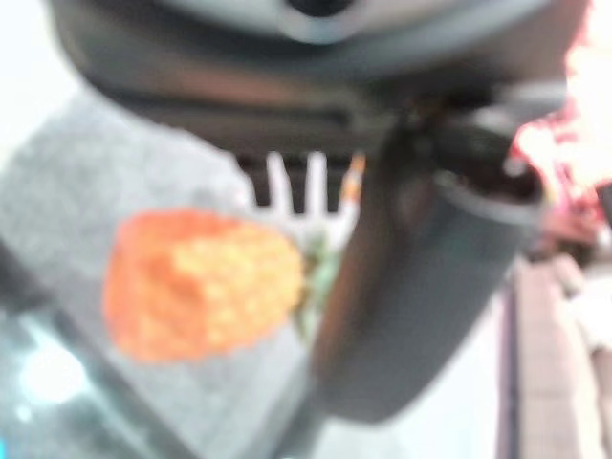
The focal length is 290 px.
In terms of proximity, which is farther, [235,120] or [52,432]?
[52,432]

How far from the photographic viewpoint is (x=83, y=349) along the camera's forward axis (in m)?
0.159

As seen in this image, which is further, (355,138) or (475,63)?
(355,138)

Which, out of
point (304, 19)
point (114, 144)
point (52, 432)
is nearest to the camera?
point (304, 19)

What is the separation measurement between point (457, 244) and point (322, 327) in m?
0.043

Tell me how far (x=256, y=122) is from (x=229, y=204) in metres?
0.197

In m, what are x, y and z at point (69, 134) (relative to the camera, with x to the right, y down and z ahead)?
(-0.150, -0.063, 0.172)

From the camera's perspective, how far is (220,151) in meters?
0.080

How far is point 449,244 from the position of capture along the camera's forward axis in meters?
0.046

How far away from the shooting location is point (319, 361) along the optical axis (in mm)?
77

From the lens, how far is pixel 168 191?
208mm

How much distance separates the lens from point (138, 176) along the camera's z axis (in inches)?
7.71

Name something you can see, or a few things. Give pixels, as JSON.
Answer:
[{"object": "pineapple", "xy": [200, 284]}]

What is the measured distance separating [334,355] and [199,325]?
88mm

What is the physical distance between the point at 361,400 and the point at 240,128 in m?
0.071

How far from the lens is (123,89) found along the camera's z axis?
0.048 meters

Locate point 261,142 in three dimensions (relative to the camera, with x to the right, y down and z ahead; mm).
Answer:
(-14, -24, 72)

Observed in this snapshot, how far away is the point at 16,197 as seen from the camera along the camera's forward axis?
147mm
